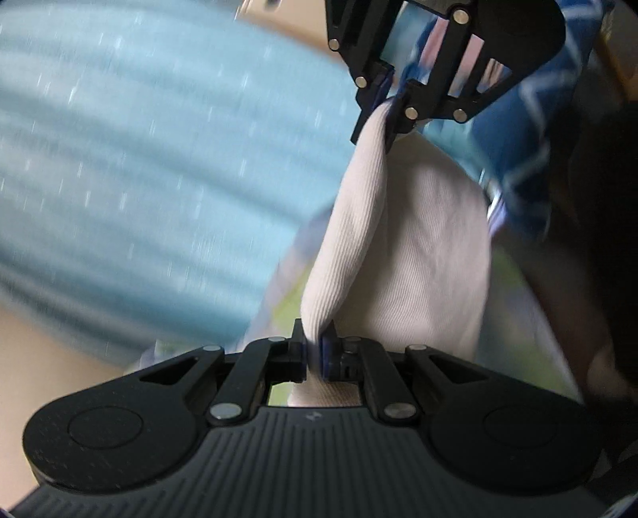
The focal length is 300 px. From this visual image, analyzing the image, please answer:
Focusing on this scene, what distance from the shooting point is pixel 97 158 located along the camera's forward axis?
65.8cm

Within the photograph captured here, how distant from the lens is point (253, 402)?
0.211 ft

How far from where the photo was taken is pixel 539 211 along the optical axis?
0.38m

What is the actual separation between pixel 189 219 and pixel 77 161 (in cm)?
42.7

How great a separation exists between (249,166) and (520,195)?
0.61m

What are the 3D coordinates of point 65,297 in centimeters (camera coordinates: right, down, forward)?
(-91.8, 14.5, 80.6)

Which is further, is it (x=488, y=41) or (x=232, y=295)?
(x=232, y=295)

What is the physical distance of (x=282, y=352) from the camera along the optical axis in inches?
4.20

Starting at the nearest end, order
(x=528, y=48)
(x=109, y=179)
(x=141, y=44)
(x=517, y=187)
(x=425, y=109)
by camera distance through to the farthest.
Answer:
(x=528, y=48) < (x=425, y=109) < (x=517, y=187) < (x=141, y=44) < (x=109, y=179)

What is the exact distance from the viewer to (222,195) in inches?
29.68

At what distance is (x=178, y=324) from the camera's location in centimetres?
91.7

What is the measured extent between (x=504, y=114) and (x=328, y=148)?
44.4cm

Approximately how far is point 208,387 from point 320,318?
0.191 feet

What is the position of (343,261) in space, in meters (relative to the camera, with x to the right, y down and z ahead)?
(0.012, 0.001, 0.126)

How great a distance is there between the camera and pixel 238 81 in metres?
0.62

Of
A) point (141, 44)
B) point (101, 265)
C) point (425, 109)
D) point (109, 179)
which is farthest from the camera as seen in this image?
point (101, 265)

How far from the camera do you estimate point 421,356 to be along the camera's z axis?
8.6cm

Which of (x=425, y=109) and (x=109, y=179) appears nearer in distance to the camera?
(x=425, y=109)

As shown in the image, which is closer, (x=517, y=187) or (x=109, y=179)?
(x=517, y=187)

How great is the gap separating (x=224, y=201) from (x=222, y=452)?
2.542ft

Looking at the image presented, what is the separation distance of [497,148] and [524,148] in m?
0.05

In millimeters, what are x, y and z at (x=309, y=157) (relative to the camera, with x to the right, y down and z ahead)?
(-12, -251, 713)

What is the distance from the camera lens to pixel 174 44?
564 millimetres
